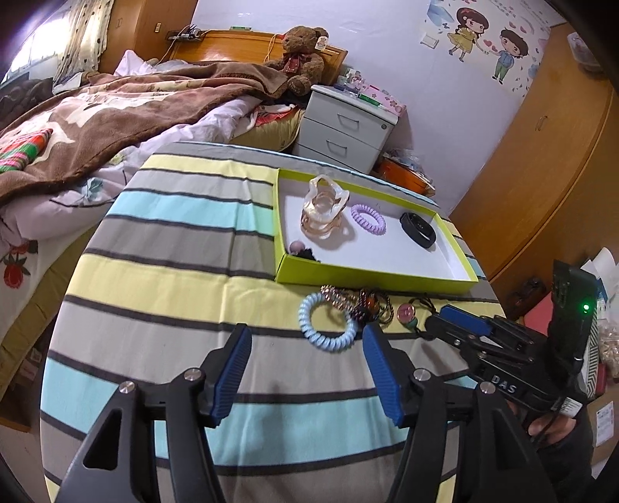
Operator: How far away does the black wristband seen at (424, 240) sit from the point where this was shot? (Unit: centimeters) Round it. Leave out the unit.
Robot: 32
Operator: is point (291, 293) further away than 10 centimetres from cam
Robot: yep
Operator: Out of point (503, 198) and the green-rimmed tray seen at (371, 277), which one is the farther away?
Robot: point (503, 198)
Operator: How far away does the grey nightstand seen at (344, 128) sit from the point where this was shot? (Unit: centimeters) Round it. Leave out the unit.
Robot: 90
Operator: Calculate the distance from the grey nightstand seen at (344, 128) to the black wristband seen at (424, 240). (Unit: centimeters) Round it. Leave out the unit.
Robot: 81
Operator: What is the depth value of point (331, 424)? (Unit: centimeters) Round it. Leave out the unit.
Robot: 14
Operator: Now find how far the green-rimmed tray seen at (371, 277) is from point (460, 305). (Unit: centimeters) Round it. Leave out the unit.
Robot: 17
